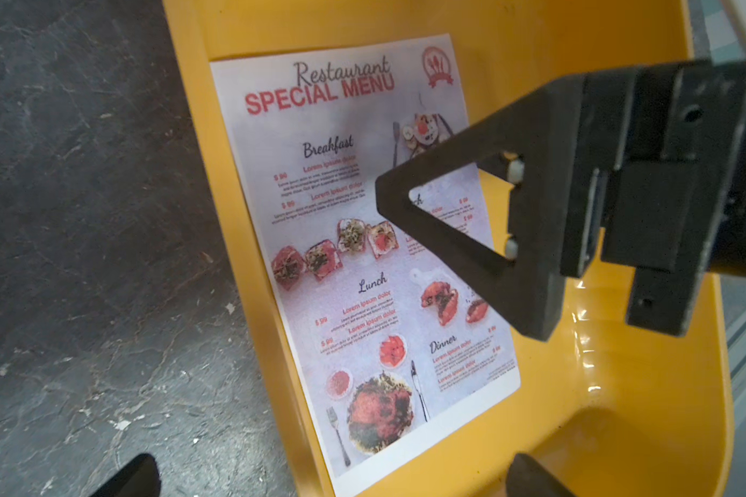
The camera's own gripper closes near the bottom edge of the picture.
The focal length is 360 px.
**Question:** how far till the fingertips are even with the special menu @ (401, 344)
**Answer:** 0.103 m forward.

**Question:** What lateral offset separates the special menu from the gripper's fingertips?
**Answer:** Roughly 0.041 m to the right for the special menu.

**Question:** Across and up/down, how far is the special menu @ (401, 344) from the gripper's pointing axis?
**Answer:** The sideways and vertical offset from the gripper's axis to the special menu @ (401, 344) is 0.041 m to the right and 0.039 m down.

